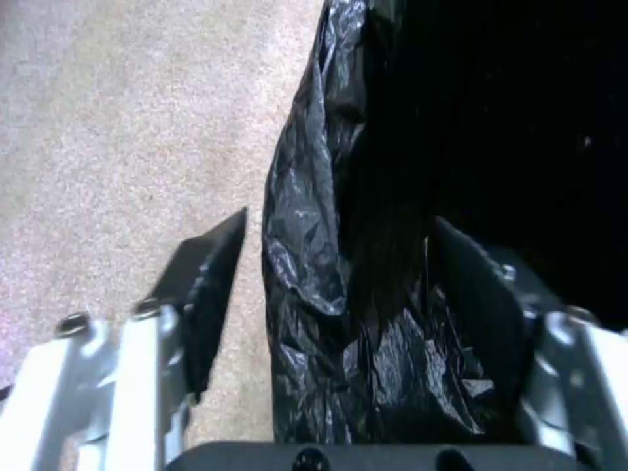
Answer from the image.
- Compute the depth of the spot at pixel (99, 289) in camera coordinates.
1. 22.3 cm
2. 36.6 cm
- 2.
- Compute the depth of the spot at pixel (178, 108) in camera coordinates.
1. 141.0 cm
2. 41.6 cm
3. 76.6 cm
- 2.
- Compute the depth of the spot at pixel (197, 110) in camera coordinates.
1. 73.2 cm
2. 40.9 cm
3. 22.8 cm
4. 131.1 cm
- 2.
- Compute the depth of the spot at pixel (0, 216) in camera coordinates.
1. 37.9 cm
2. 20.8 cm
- 1.
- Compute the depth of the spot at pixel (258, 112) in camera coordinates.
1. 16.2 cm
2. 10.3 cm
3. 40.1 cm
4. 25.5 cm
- 3.
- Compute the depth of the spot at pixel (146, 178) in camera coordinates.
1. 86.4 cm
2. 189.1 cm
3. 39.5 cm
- 3.
